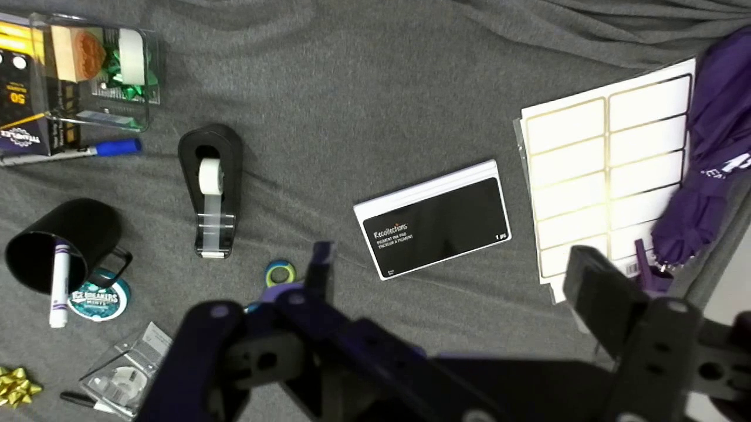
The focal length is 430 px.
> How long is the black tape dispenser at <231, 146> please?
159 mm
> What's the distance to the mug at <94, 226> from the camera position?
505 mm
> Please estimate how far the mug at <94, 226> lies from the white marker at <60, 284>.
73 mm
